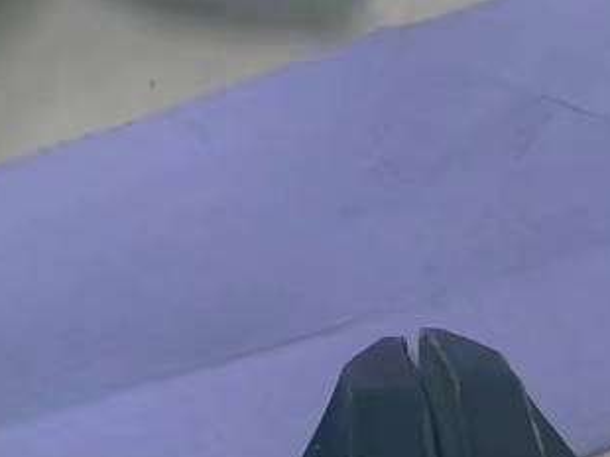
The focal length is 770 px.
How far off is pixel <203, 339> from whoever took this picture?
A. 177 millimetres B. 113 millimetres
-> B
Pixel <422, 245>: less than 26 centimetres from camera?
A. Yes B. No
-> A
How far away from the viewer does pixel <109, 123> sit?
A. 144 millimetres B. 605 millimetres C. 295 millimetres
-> A
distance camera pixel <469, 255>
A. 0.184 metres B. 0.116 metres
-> B
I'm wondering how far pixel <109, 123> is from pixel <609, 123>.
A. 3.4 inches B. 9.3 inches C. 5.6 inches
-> A
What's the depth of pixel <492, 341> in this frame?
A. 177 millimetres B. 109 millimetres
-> B
